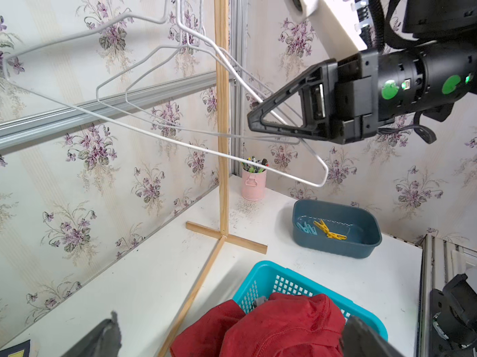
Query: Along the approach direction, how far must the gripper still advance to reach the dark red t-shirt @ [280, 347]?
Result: 117 mm
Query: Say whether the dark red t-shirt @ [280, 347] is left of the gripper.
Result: nope
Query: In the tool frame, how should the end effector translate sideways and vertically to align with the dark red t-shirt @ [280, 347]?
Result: 62 mm right; 201 mm down
